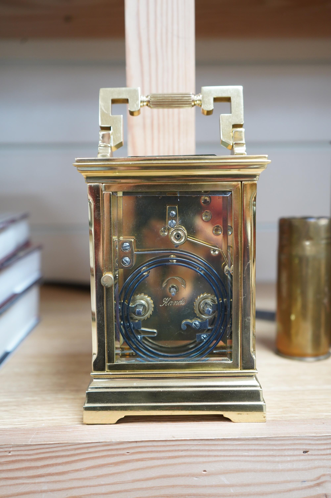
the clock's brass case at (174, 286) real width:
8 centimeters
the clock's brass case at (174, 286) max extent:
16 centimeters
the clock's top molding at (172, 169) depth from viewpoint:
29 centimeters
the folding brass handle at (171, 102) actual length:
8 centimeters
the clock's stepped base at (174, 398) len:
9 centimeters
the clock's top molding at (172, 169) actual length:
9 centimeters
3D distance between the folding brass handle at (171, 102) and the clock's top molding at (172, 169):
5 centimeters
